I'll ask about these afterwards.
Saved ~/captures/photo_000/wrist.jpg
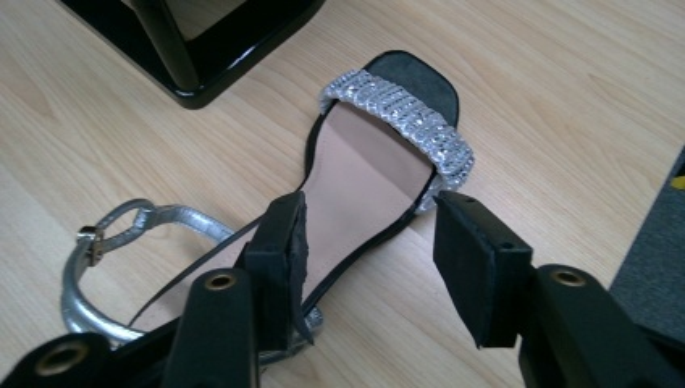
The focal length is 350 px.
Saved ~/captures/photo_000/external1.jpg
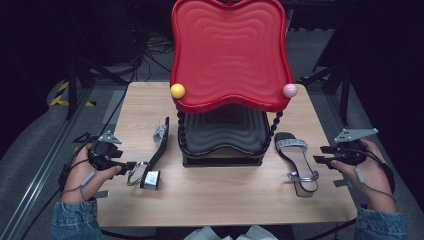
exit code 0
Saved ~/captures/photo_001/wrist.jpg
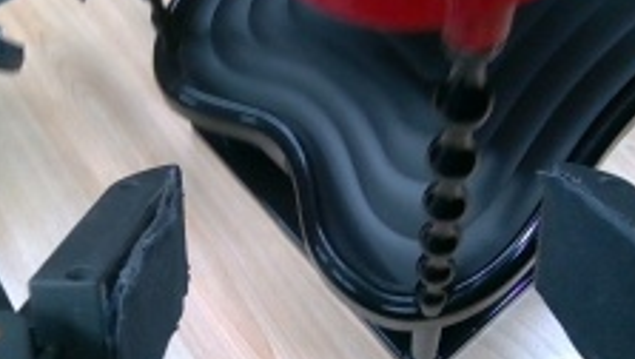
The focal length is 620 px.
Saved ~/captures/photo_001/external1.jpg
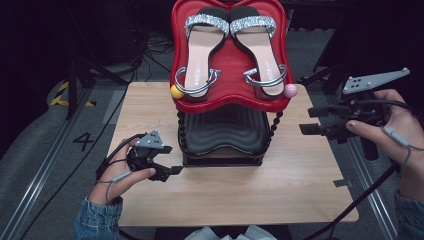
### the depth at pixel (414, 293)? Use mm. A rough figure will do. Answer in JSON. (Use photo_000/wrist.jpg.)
{"result_mm": 200}

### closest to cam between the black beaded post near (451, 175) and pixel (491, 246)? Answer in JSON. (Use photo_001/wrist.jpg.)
{"result": "black beaded post near (451, 175)"}

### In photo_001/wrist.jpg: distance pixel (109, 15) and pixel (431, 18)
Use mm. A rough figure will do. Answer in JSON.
{"result_mm": 519}

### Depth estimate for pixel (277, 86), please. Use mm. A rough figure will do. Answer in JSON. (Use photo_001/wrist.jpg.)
{"result_mm": 377}

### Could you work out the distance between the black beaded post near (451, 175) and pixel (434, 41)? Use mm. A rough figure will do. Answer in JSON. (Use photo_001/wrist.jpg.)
{"result_mm": 168}

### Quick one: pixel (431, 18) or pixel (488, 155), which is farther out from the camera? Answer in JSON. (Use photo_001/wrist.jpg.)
{"result": "pixel (488, 155)"}

